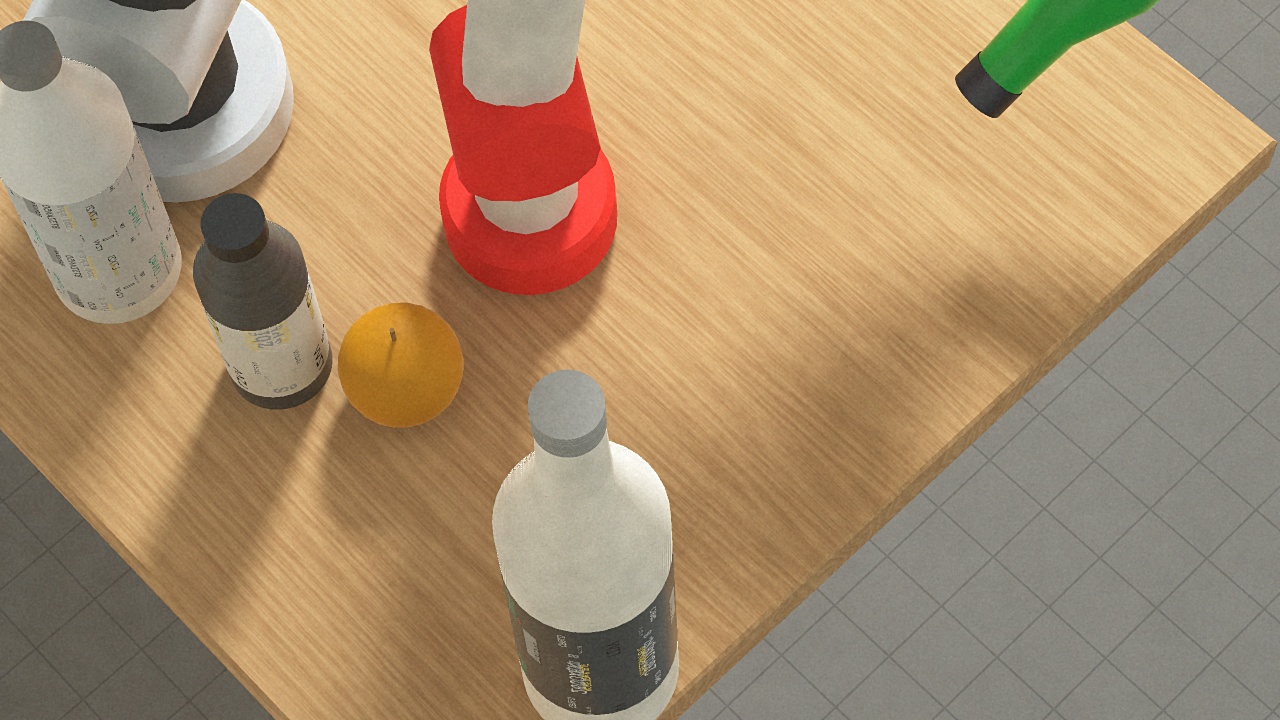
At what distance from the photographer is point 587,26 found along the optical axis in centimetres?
149.5

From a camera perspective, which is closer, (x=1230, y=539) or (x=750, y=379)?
(x=750, y=379)

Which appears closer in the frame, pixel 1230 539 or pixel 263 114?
pixel 263 114

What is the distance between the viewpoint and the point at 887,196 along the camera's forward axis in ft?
4.736

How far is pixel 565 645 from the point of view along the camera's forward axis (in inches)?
47.28

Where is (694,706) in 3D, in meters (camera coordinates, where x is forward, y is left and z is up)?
(2.005, -0.040, -0.253)

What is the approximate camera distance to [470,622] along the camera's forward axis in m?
1.347

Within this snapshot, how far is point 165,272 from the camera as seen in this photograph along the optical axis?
1414mm

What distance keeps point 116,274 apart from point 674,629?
0.344 m

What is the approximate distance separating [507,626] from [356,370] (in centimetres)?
14.6

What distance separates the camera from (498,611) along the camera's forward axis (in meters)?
1.349

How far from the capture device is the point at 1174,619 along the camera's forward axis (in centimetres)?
202.2

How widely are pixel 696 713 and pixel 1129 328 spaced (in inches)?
17.99

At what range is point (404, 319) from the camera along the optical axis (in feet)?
4.454

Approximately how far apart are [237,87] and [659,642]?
0.404 m

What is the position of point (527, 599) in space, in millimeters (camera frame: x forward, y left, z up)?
(1170, 48, -102)

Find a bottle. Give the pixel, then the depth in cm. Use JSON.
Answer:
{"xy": [82, 181], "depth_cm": 129.8}

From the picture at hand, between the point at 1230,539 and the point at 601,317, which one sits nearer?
the point at 601,317
